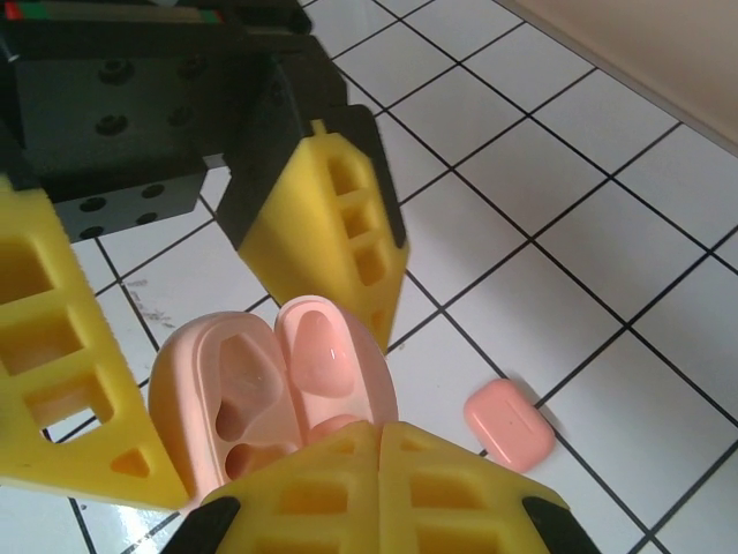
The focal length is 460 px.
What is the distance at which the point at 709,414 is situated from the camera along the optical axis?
0.314 meters

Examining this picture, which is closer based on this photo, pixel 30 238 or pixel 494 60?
pixel 30 238

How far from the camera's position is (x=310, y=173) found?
0.356ft

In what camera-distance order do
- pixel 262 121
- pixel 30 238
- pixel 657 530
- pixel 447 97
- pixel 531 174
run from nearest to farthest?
pixel 30 238
pixel 262 121
pixel 657 530
pixel 531 174
pixel 447 97

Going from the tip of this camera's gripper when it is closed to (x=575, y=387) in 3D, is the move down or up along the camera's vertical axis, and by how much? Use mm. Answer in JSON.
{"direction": "down", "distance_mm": 42}

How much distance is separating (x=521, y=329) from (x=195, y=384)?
0.308m

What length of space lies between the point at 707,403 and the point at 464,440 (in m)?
0.173

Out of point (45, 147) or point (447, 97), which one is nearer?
point (45, 147)

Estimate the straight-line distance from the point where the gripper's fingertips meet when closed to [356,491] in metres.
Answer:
0.028

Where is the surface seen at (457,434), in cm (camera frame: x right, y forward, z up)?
(6.3, 32.3, -10.8)

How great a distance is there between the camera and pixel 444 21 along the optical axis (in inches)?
20.22

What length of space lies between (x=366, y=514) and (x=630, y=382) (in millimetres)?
331

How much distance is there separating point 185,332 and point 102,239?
1.308ft

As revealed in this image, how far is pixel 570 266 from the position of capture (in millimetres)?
371

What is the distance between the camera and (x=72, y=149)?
9.6 centimetres

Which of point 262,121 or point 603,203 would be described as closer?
point 262,121

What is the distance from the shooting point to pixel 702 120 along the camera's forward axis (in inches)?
16.87

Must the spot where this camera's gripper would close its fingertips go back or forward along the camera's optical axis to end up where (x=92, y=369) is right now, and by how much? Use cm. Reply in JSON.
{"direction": "back", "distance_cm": 1.7}

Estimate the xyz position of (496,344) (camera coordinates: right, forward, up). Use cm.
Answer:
(9.8, 34.8, -4.8)

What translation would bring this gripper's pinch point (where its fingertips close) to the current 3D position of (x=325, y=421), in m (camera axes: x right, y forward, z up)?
(-0.011, 0.003, 0.005)

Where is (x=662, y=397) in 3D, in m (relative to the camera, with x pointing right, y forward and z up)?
(0.209, 0.322, -0.082)

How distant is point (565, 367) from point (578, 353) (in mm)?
15

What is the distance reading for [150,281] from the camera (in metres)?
0.398

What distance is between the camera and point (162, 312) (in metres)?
0.384

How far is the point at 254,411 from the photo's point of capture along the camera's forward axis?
0.305 ft

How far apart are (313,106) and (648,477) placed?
0.326 m

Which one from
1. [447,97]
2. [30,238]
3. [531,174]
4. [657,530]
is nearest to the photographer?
[30,238]
